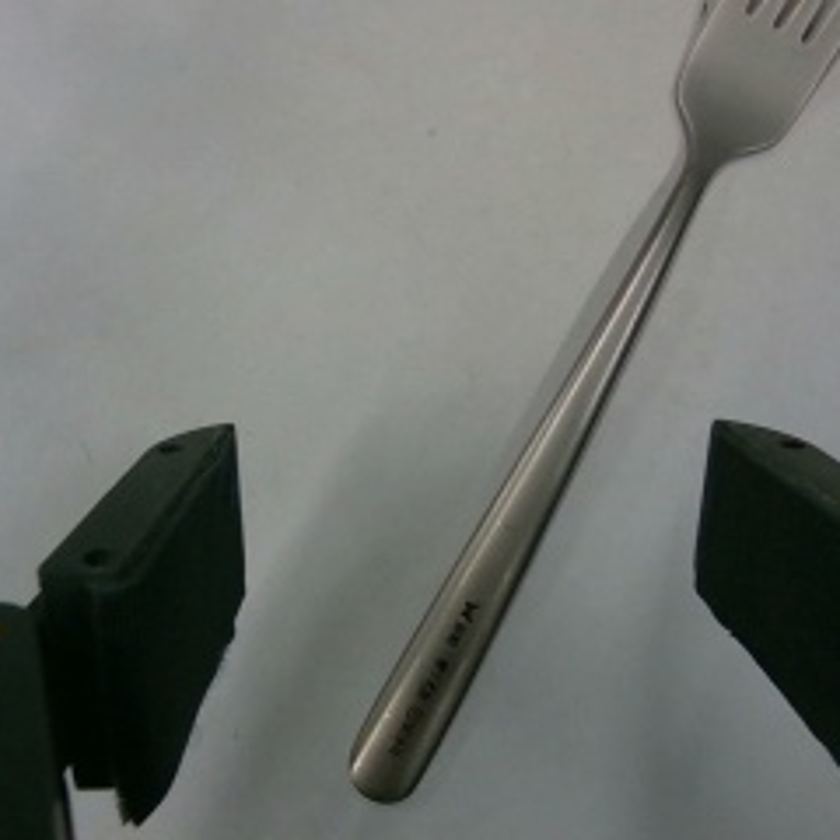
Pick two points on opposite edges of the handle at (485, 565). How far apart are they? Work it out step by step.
Actual size ≈ 13.0 cm
Endpoints: (370, 796), (688, 161)
Apparent size = √((688 - 370)² + (796 - 161)²) = 710 px
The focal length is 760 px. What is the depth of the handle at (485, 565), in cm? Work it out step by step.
Depth = focal length · actual size / apparent size = 760 · 13.0 / 710 = 13.9 cm
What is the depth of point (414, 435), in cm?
13.9
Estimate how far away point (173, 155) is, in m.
0.14
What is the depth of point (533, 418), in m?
0.14
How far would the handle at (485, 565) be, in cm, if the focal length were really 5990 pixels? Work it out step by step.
Depth = focal length · actual size / apparent size = 5990 · 13.0 / 710 = 109.7 cm
